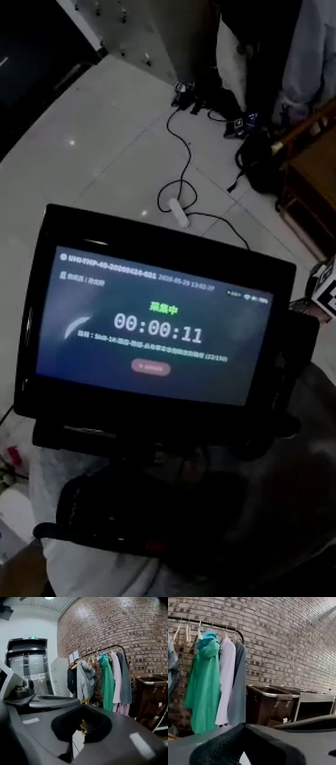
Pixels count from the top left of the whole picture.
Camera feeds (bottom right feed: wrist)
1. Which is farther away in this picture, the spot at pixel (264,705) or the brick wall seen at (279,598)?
brick wall seen at (279,598)
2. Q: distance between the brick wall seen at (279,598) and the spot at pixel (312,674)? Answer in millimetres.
1326
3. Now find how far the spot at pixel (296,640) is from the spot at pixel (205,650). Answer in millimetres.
1282
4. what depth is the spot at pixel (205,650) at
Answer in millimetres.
521
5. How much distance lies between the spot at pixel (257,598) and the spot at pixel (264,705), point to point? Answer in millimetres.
1244
